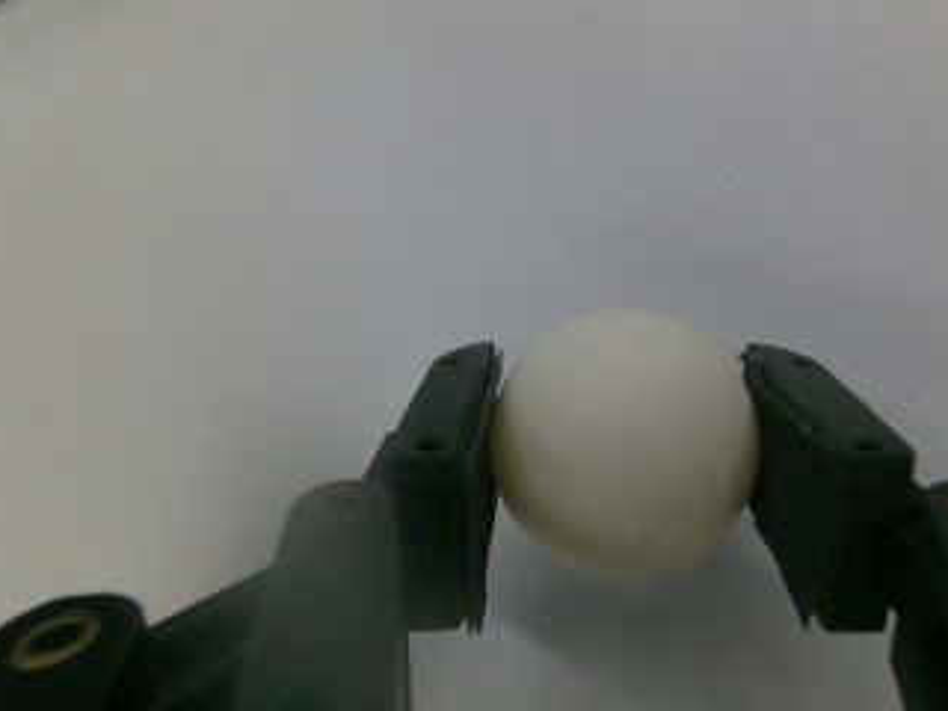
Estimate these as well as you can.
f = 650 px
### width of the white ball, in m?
I'd say 0.034 m.

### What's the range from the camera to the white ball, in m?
Estimated at 0.077 m.

